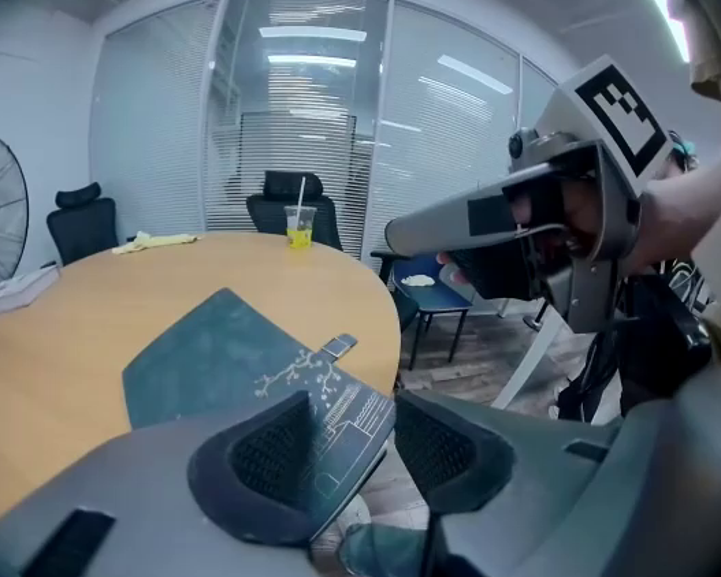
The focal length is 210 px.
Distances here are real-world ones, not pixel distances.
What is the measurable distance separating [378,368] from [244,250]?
503mm

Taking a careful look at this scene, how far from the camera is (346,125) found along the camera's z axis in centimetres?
106.5

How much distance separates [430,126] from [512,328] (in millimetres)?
1763

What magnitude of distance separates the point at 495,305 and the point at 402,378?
1.294 metres

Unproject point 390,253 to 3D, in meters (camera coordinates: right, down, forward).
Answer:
(0.150, -0.173, 1.009)

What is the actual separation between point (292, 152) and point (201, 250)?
0.929 metres

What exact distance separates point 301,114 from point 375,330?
1.363 metres

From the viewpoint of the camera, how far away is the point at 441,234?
4.35 inches

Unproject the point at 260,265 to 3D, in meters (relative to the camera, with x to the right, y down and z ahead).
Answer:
(-0.227, -0.052, 0.437)

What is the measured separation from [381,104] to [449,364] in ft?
5.408

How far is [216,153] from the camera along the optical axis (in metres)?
0.971

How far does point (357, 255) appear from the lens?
145.1 centimetres

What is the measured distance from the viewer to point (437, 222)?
109 millimetres

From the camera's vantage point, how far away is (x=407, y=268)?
1.235m

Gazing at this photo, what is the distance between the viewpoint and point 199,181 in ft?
3.220

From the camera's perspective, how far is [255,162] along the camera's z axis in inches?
41.56

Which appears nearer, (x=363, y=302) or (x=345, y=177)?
(x=363, y=302)

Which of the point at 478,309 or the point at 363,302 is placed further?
the point at 478,309

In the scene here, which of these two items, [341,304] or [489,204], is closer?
[489,204]

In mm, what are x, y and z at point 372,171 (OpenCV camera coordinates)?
(82, -734, 1191)

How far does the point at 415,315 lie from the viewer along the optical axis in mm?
876

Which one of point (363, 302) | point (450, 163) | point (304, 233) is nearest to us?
point (363, 302)

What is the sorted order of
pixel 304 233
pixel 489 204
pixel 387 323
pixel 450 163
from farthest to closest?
pixel 450 163
pixel 304 233
pixel 387 323
pixel 489 204
